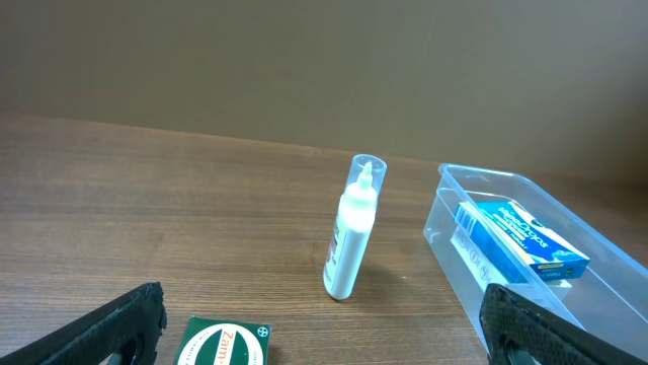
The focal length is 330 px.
Query: Tell me how the hand must move, in its own frame, to be at the container at (599, 300).
Result: right: 264 mm / down: 166 mm / forward: 160 mm
Query: Is the fingertip distance to the white bottle at (358, 201) shorter than 80 mm?
Result: no
Query: Looking at the image, does the green pack at (221, 343) sit to the right of the end effector?
Result: no
